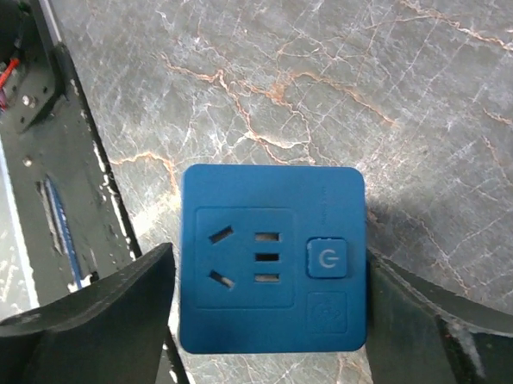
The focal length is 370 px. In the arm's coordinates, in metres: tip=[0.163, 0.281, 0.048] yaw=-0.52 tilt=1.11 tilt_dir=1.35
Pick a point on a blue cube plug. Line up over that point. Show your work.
Blue cube plug: pixel (272, 258)
Spot straight below the gripper: (263, 249)
Gap right in the picture ≈ 0.021 m
Gap up in the picture ≈ -0.003 m
Picture right, in the arm's axes = (cos(yaw), sin(yaw)) = (cos(-0.52), sin(-0.52)) = (0.868, -0.497)
Picture up, in the arm's axes = (-sin(yaw), cos(yaw)) = (0.497, 0.868)
Move = gap right * picture right + gap up * picture up = 0.021 * (0.868, -0.497) + (-0.003) * (0.497, 0.868) = (0.017, -0.013) m
Goal = tip + move = (0.163, 0.281) + (0.017, -0.013) = (0.180, 0.268) m
Length of the move = sqrt(0.017^2 + (-0.013)^2) = 0.021 m
Lined up already (within 0.02 m)? 0.021 >= 0.02, so no
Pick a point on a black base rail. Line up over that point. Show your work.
Black base rail: pixel (77, 199)
Spot straight below the gripper: (263, 249)
Gap right in the picture ≈ -0.197 m
Gap up in the picture ≈ 0.044 m
Picture right, in the arm's axes = (cos(yaw), sin(yaw)) = (cos(-0.52), sin(-0.52)) = (0.868, -0.497)
Picture up, in the arm's axes = (-sin(yaw), cos(yaw)) = (0.497, 0.868)
Move = gap right * picture right + gap up * picture up = -0.197 * (0.868, -0.497) + 0.044 * (0.497, 0.868) = (-0.149, 0.136) m
Goal = tip + move = (0.163, 0.281) + (-0.149, 0.136) = (0.014, 0.417) m
Length of the move = sqrt((-0.149)^2 + 0.136^2) = 0.202 m
Lined up already (within 0.02 m)? 0.202 >= 0.02, so no
